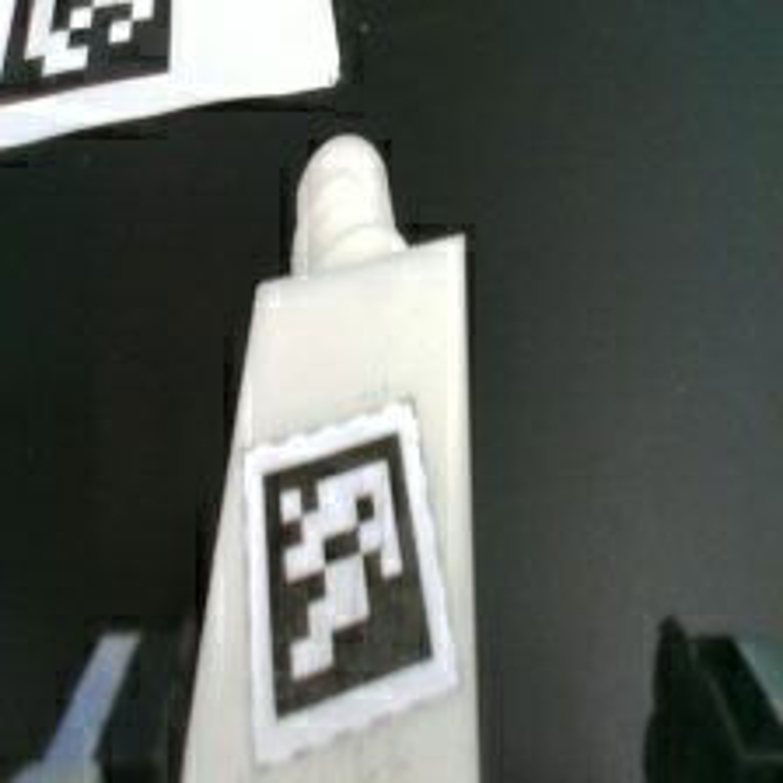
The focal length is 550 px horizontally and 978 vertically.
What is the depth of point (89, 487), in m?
0.116
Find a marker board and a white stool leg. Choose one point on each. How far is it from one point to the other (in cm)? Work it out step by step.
Marker board: pixel (141, 64), depth ≈ 16.5 cm
White stool leg: pixel (351, 456), depth ≈ 7.9 cm
Offset across the image ≈ 9.2 cm
Depth offset = 16.5 - 7.9 = 8.6 cm
Distance = √(offset across the image² + depth offset²) = √(9.2² + 8.6²) = 12.6 cm
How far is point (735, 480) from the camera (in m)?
0.122
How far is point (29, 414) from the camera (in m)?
0.122
